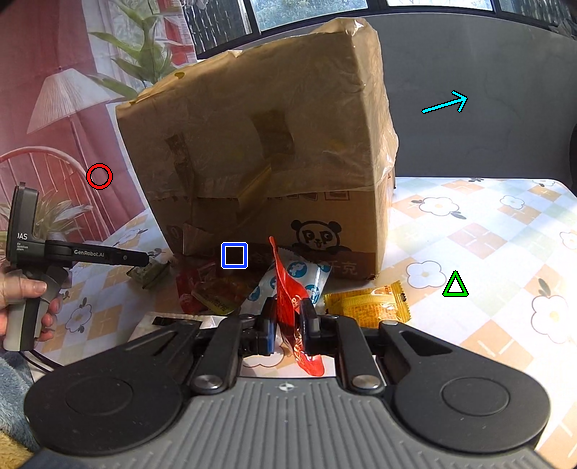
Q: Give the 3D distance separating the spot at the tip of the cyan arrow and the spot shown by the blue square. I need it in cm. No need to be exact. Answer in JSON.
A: {"estimate_cm": 143}
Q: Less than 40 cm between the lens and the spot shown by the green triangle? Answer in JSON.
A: {"estimate": true}
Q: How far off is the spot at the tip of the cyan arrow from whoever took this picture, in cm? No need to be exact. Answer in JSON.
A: {"estimate_cm": 103}
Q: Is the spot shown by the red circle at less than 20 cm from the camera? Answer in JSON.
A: {"estimate": false}
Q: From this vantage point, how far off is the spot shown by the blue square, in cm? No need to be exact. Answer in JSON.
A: {"estimate_cm": 31}
